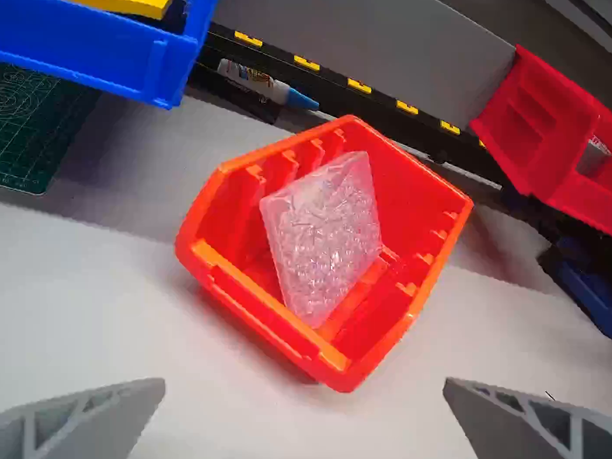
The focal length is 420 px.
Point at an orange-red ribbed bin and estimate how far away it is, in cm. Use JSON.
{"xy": [241, 250], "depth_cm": 23.0}
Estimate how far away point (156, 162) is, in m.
0.283
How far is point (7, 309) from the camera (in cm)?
17.1
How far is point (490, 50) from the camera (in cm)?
32.3
